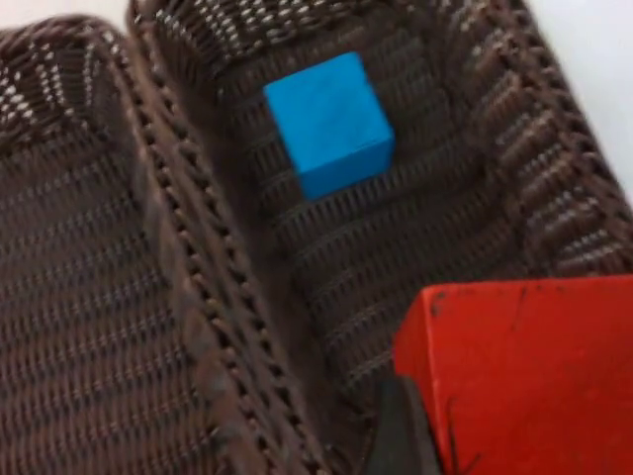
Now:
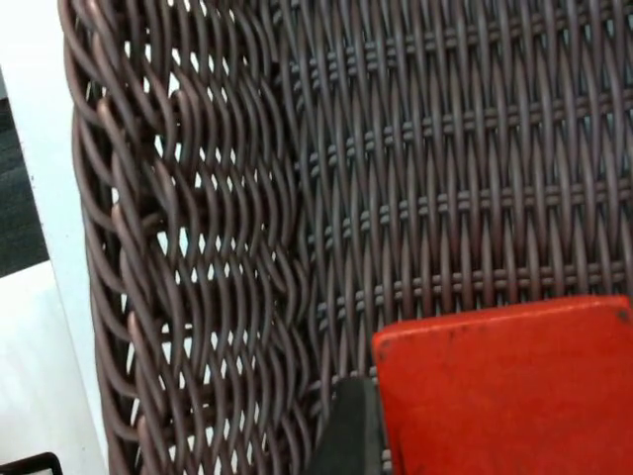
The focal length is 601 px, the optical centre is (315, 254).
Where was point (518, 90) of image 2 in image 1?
[46, 264]
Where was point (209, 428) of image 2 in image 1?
out of view
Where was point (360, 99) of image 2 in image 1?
out of view
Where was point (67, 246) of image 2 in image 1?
out of view
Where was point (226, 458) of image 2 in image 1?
out of view
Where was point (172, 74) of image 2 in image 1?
out of view
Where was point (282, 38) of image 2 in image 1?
out of view
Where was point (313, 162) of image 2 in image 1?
out of view
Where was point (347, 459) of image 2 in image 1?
on the gripper
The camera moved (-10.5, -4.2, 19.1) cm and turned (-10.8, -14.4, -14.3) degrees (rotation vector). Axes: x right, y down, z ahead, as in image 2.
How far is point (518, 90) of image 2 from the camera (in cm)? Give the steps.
Same point in image 1: (46, 264)
Lens distortion: small
With the camera's turn undone = (46, 264) rotated by (10.8, 14.4, 14.3) degrees = (226, 108)
Parallax in x = 226 - 518 = -292 px
Pixels from centre = 226 - 315 = -89 px
Depth = (focal length * move right - pixels from centre * move ahead) / parallax = (601 * (-10.5) - (-89) * 19.1) / (-292) = (-6310.5 - (-1699.9)) / (-292) = -4610.6 / (-292) = 15.8 cm
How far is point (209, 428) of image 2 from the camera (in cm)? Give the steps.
Same point in image 1: out of view, so can't triangulate
Depth by eye: about 14.9 cm
